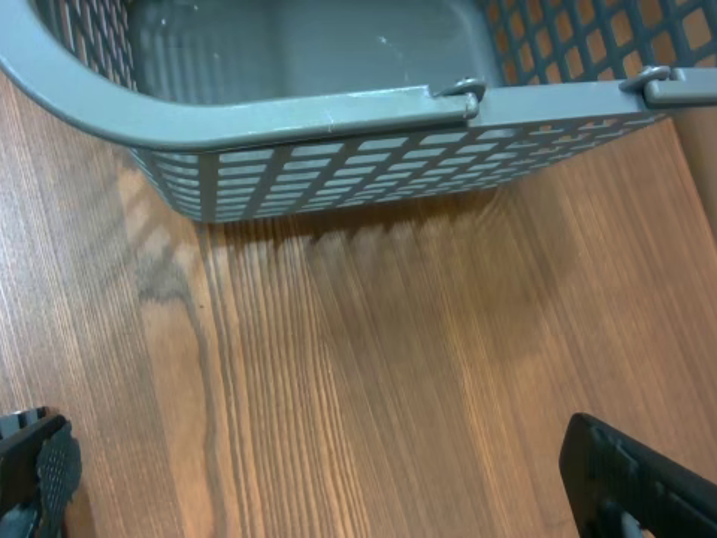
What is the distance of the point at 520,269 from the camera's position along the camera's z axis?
0.53 metres

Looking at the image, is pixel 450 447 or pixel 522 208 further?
pixel 522 208

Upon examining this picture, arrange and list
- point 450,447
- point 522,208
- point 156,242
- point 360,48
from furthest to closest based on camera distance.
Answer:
point 522,208, point 360,48, point 450,447, point 156,242

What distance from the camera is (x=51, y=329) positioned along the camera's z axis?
37.6 centimetres

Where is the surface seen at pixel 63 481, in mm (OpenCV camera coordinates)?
(-56, 40, 86)

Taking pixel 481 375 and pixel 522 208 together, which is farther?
pixel 522 208

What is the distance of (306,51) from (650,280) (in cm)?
45.7

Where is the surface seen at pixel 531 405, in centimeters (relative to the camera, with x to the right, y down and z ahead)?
(17.1, 13.7, 49.7)

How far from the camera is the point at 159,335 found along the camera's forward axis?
401 mm

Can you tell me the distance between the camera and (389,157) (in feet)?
0.93

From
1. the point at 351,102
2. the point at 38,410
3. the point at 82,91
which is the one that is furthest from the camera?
the point at 38,410

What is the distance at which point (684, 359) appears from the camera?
56.8 centimetres

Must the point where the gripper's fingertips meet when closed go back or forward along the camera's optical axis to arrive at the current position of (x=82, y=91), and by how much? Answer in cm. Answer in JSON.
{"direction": "forward", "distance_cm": 5.5}

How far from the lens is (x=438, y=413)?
46.5cm

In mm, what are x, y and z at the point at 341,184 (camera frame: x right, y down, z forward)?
(-12, -57, 330)

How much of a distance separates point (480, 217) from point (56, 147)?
1.355 ft

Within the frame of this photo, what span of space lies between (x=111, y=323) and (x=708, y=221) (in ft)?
2.24

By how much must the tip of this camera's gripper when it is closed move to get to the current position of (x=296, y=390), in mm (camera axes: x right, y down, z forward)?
(-47, 74, 333)

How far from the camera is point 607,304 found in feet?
1.81

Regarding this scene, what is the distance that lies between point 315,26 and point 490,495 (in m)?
0.49

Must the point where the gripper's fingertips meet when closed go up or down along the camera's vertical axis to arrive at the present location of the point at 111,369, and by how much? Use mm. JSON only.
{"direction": "down", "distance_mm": 49}

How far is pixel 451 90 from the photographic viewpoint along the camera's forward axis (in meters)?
0.19

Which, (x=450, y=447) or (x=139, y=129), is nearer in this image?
(x=139, y=129)

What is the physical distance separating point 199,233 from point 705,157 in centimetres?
60.8

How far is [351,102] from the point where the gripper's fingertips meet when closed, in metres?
0.13

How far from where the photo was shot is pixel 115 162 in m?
0.42
